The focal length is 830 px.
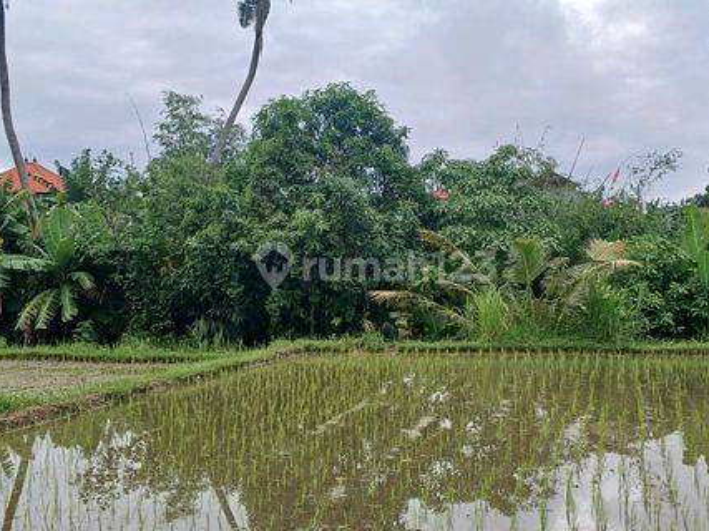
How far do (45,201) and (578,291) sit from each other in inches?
353

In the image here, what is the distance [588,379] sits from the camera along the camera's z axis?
6.94m

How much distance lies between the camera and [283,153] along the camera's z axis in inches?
398

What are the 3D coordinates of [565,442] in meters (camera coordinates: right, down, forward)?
(1.17, 0.98, 4.58)

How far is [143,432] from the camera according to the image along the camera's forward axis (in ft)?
16.6

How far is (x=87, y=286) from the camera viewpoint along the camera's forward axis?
10014 mm

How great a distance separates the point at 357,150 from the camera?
10510 mm

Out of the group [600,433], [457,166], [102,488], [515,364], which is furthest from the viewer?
[457,166]

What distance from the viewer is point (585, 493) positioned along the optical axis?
11.8ft

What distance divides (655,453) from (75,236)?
307 inches

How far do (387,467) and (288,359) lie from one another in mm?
4411

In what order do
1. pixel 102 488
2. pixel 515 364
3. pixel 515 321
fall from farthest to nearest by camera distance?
pixel 515 321, pixel 515 364, pixel 102 488

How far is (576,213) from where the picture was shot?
11.5 meters

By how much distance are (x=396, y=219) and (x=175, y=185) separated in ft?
8.89

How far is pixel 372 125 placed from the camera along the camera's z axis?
1074 centimetres

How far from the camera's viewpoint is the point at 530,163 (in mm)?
12017

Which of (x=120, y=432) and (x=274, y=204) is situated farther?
(x=274, y=204)

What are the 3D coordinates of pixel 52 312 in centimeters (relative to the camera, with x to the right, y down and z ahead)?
(-360, 56, 996)

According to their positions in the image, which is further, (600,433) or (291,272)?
(291,272)

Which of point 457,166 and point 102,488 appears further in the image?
point 457,166

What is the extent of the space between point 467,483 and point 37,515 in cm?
185

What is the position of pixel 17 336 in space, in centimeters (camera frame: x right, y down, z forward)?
(-424, 89, 1053)

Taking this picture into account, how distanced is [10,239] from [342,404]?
6.67 meters
